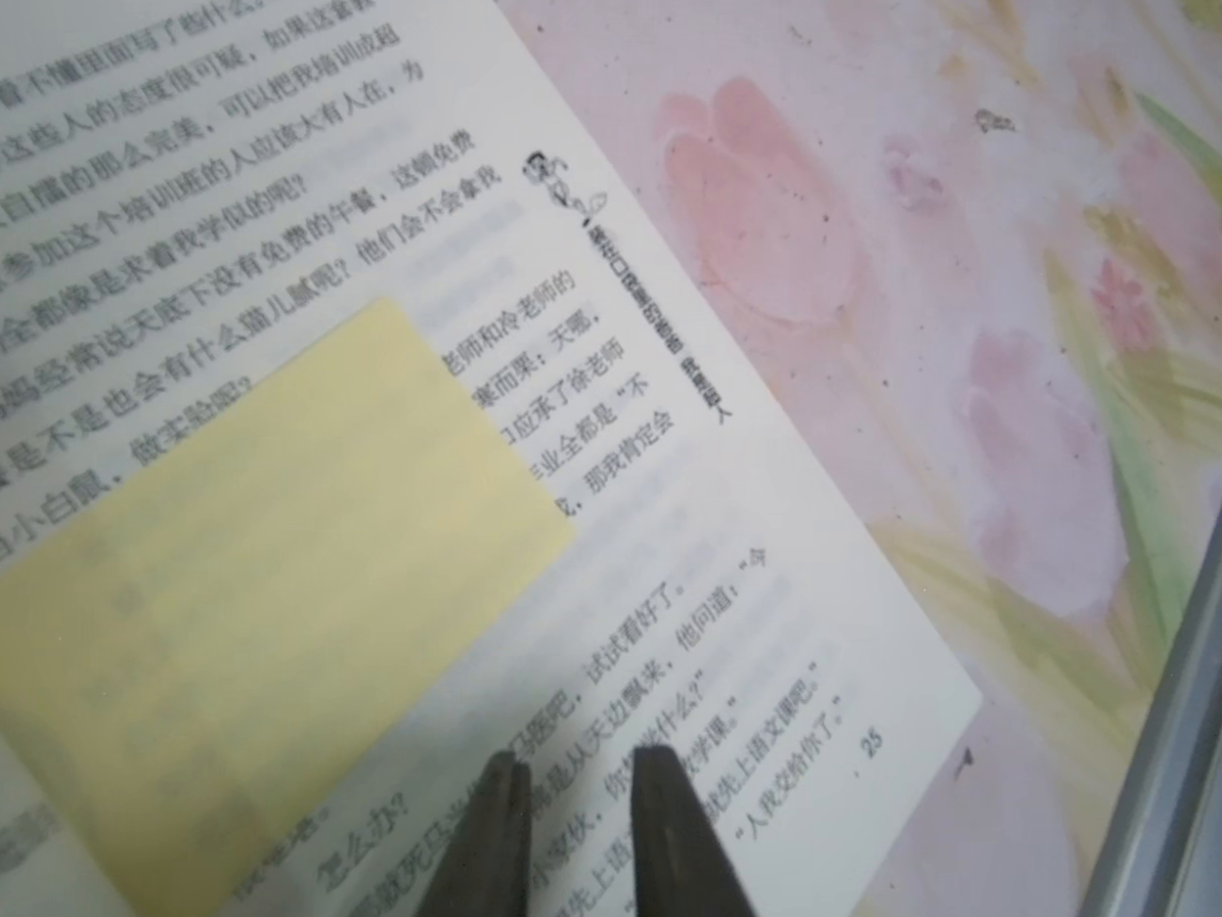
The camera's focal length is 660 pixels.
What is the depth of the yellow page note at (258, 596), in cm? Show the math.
True span: about 5.4 cm
Endpoints: (154, 462), (374, 744)
Span in the image = sqrt((374 - 154)^2 + (744 - 462)^2) = 358 px
Distance = focal length * true span / span in the image = 660 * 5.4 / 358 = 10.0 cm
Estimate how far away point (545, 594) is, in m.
0.119
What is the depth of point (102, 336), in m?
0.103
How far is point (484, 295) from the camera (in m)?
0.127
